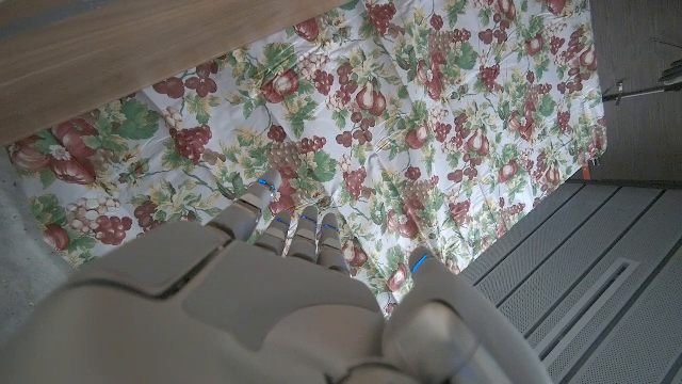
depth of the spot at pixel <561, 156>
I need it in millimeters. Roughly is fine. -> 935 mm
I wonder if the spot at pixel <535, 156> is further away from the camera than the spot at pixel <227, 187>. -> Yes
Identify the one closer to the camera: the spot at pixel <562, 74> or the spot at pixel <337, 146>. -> The spot at pixel <337, 146>
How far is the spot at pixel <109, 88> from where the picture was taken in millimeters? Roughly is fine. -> 427 mm
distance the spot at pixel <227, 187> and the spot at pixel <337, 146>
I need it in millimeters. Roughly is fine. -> 293 mm
